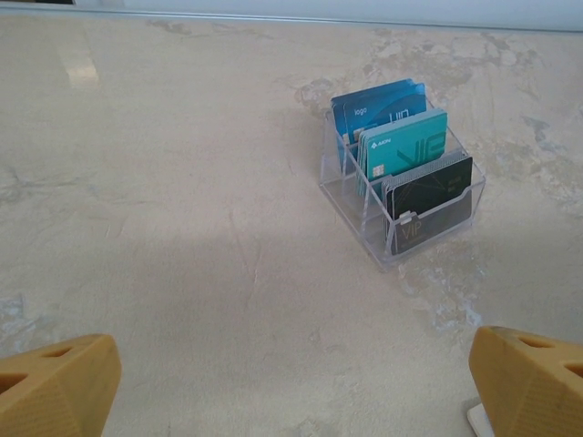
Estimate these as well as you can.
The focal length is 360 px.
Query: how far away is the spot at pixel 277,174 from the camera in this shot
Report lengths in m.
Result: Approximately 0.319 meters
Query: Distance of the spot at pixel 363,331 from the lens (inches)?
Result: Approximately 9.8 inches
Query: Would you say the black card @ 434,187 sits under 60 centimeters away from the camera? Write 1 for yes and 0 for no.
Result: 1
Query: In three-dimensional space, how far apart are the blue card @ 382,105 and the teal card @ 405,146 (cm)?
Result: Approximately 3.8 centimeters
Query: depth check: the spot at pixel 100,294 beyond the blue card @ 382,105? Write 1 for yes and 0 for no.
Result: 0
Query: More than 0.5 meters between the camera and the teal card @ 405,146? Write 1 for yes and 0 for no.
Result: 0
